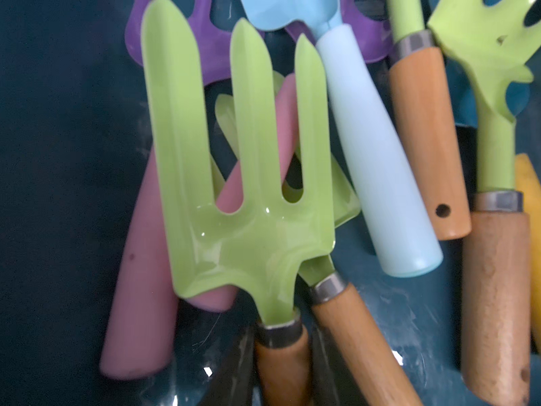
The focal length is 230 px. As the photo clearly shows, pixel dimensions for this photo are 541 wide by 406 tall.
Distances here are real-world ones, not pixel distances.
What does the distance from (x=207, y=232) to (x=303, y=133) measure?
0.048m

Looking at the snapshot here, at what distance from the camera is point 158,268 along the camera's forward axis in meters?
0.092

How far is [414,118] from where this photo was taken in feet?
0.335

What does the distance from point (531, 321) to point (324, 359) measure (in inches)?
4.38

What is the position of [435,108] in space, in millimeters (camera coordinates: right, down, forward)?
(73, -39, 99)

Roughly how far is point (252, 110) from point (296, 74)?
0.075 feet

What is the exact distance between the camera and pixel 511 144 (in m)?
0.097

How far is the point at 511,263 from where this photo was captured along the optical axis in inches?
3.58

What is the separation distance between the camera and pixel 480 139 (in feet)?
0.334

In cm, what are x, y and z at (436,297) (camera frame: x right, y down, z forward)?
(8.6, 4.6, 11.3)

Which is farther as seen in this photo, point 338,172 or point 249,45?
point 338,172

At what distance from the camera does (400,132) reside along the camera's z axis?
108mm

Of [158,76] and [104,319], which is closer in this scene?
[158,76]

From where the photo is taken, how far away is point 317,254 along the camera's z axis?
0.082m

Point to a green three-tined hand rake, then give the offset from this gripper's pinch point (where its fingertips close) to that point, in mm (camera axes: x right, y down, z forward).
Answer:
(242, 211), offset (-13, -49, -15)

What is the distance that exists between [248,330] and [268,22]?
0.128 metres

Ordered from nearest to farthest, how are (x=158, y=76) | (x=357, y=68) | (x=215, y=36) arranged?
1. (x=158, y=76)
2. (x=357, y=68)
3. (x=215, y=36)

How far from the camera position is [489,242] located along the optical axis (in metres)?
0.094
